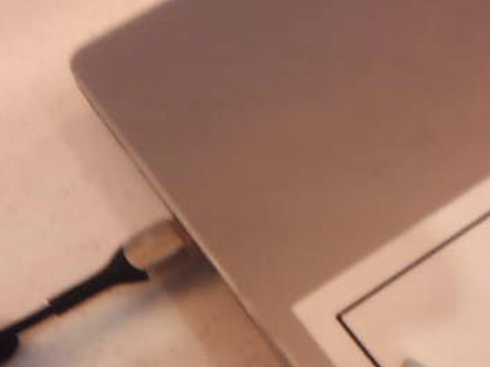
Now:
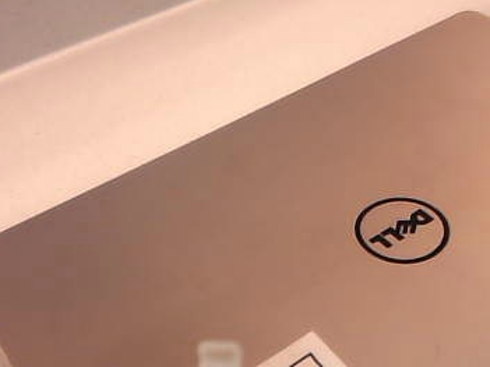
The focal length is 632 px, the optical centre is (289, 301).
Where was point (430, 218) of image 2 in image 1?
out of view
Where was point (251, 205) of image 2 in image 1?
out of view
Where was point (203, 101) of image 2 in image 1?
out of view
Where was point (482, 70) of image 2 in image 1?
out of view
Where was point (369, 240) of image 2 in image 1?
out of view
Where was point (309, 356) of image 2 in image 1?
out of view
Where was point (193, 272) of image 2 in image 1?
[390, 49]
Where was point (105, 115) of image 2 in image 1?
out of view
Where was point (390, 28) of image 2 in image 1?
out of view
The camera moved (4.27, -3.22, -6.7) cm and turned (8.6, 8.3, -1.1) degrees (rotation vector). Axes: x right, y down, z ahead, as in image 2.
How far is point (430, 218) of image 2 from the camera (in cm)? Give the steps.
Match in image 1: out of view, so can't triangulate
Depth by eye ~ 27.5 cm
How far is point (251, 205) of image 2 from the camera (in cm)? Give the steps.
Match in image 1: out of view, so can't triangulate
Depth by eye ~ 28.6 cm
